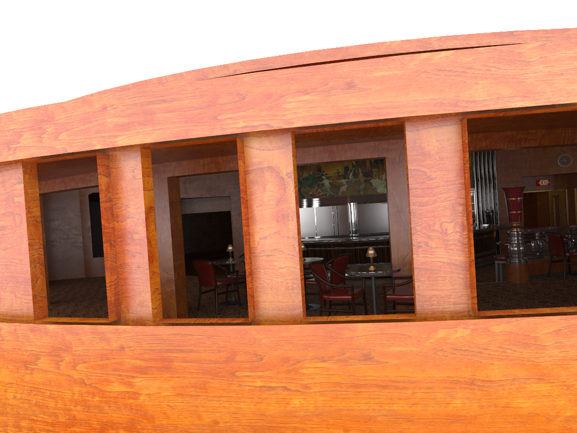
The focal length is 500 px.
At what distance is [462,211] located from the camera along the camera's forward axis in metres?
3.73

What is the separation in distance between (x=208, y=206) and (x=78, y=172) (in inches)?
326

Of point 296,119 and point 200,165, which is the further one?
point 200,165

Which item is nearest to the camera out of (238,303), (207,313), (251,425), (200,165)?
(251,425)

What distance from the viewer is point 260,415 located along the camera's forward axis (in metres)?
3.82

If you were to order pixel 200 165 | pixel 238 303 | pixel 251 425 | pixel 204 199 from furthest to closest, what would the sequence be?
pixel 204 199
pixel 238 303
pixel 200 165
pixel 251 425

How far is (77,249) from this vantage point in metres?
13.8

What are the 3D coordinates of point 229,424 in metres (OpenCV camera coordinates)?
(-0.46, 1.56, 3.89)

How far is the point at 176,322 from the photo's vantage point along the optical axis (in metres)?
4.04

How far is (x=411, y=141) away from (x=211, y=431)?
8.96 ft

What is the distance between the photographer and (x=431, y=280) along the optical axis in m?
3.77

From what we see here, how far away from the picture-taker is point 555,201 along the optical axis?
54.3 ft

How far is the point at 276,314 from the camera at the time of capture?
3.99m

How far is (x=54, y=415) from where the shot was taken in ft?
14.4

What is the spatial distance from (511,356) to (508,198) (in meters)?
5.56

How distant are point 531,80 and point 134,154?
10.3 ft

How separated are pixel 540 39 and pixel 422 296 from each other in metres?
4.25

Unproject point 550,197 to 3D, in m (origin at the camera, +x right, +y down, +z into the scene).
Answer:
(8.81, -0.89, 16.81)

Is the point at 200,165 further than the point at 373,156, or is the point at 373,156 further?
the point at 200,165

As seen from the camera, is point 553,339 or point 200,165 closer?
point 553,339

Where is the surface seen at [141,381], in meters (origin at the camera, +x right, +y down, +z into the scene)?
(-1.20, 1.29, 4.08)

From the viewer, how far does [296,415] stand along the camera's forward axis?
3758 mm

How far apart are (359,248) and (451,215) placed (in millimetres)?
9225
